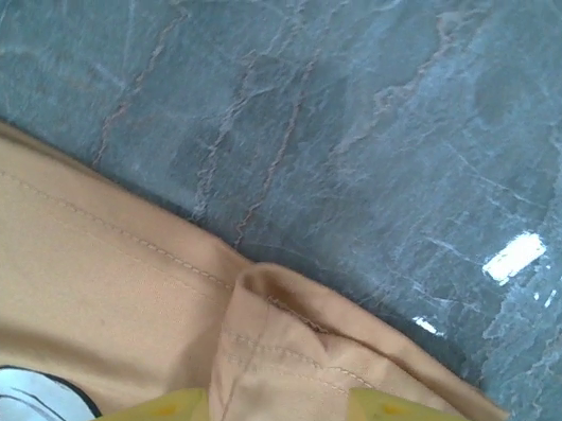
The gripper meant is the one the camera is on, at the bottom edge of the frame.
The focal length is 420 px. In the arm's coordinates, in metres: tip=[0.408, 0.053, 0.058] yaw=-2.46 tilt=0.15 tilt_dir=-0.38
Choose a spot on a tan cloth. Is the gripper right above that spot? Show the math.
Tan cloth: at (68, 278)
Going straight down, the gripper lands at: (284, 344)
Gap right in the picture ≈ -0.068 m
Gap up in the picture ≈ 0.014 m
Picture right, in the arm's axes = (cos(yaw), sin(yaw)) = (cos(-2.46), sin(-2.46)) = (-0.777, -0.630)
Picture up, in the arm's axes = (-sin(yaw), cos(yaw)) = (0.630, -0.777)
Move = gap right × picture right + gap up × picture up = -0.068 × (-0.777, -0.630) + 0.014 × (0.630, -0.777) = (0.062, 0.032) m
Goal = tip + move = (0.408, 0.053) + (0.062, 0.032) = (0.470, 0.085) m
Length of the move = √(0.062² + 0.032²) = 0.070 m
Lined up (within 0.02 m)? 0.070 ≥ 0.02, so no
